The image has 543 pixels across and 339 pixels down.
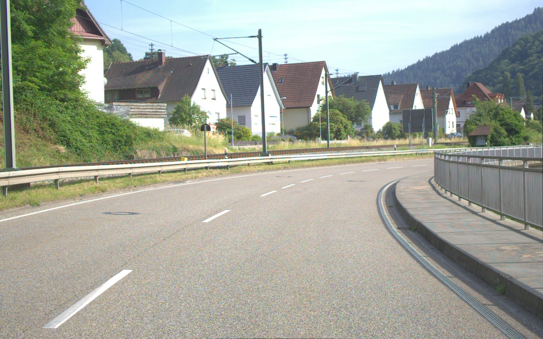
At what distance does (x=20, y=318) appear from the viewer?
846 centimetres

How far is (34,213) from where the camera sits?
20709 mm

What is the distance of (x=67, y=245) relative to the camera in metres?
14.6

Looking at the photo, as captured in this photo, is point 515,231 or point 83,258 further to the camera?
point 515,231

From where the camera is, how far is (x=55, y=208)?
2229 cm

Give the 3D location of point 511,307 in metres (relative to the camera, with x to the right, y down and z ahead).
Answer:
(2.40, 1.40, 9.62)

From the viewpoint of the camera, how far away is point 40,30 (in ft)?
169

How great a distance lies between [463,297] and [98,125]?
44.1 meters

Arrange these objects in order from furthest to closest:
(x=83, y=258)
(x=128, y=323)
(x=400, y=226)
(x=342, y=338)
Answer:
(x=400, y=226)
(x=83, y=258)
(x=128, y=323)
(x=342, y=338)

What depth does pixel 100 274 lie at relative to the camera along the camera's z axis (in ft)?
38.0

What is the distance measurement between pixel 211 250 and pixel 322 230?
4.41m

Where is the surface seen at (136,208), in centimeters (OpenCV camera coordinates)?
(-316, 100, 2293)

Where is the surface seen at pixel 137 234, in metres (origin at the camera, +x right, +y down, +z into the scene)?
(-2.27, 1.16, 16.61)

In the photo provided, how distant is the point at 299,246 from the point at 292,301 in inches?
219

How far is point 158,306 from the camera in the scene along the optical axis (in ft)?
30.4

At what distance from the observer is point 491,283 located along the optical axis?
11.4m

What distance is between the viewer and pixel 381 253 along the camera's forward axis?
1452 centimetres

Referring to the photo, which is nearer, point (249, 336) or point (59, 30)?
point (249, 336)

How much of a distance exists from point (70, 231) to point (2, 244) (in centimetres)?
253

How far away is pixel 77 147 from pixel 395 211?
92.1 ft

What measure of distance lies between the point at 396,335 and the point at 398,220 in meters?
13.1

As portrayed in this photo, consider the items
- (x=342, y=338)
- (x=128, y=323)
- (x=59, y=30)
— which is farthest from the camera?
(x=59, y=30)

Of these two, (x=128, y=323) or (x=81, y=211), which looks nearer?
(x=128, y=323)
